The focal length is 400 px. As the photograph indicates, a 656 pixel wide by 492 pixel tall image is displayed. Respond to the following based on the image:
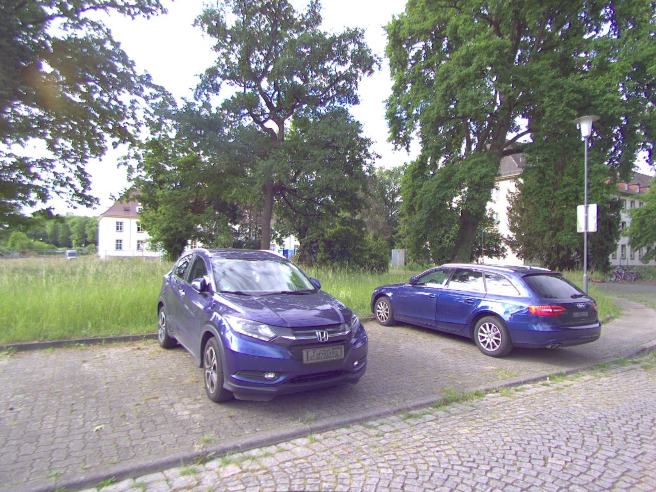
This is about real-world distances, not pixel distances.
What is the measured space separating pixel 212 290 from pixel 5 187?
23777mm

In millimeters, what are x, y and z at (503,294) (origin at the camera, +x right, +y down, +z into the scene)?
(2791, 754, 6574)

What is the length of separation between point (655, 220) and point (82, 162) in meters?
54.2

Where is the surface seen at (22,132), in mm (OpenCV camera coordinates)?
(-15904, -5699, 20355)

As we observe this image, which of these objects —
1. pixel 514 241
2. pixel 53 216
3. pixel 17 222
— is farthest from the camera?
pixel 514 241

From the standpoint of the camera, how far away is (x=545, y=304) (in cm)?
622

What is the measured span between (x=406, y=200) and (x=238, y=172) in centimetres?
1249

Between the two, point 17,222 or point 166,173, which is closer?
point 17,222

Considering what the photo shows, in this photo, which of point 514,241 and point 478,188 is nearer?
point 478,188

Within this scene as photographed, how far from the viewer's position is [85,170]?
24.4 metres

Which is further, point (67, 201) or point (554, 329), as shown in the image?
point (67, 201)

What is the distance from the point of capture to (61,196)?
2610 centimetres

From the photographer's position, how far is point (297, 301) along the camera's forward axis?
14.6ft

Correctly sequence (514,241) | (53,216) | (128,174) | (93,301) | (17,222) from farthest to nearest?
(128,174)
(514,241)
(53,216)
(17,222)
(93,301)

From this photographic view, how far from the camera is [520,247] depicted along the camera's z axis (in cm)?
4176

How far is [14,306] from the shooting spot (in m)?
6.82

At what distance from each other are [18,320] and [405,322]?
7.27m

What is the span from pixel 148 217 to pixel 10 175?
21.9 metres

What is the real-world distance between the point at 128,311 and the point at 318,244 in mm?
24830

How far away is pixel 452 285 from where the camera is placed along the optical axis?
7480 millimetres

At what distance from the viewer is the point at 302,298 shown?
4.51 metres

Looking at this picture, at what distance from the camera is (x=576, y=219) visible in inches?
472

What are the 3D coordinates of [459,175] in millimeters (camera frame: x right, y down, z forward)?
(6929, -3567, 21746)
